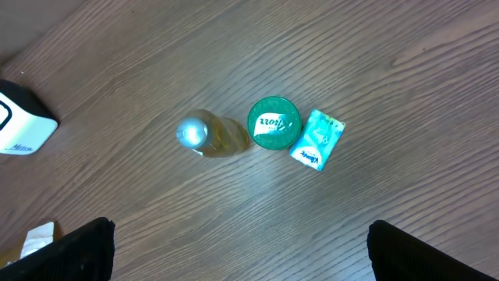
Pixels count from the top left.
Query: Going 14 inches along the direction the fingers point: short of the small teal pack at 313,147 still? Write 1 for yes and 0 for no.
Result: 0
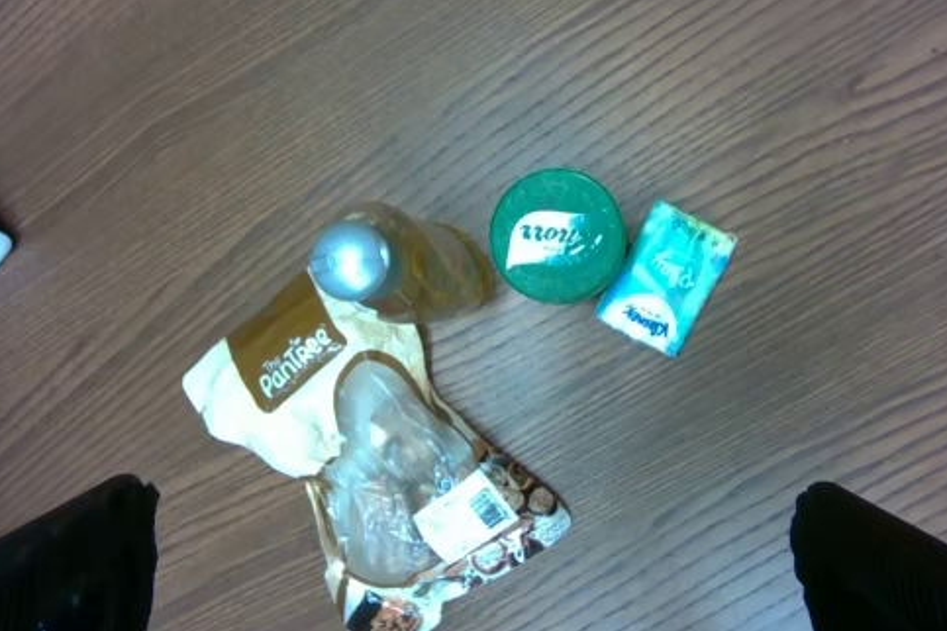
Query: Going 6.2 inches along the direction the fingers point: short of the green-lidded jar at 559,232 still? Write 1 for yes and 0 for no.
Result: 1
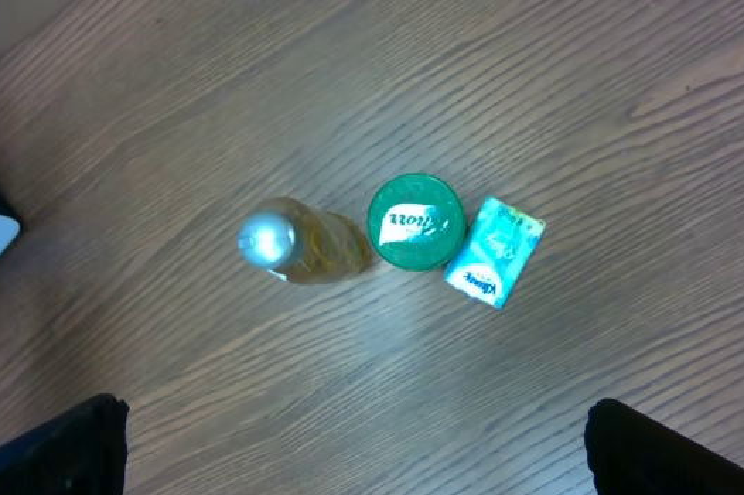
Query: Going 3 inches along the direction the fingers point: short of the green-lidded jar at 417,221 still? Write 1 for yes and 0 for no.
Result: 1
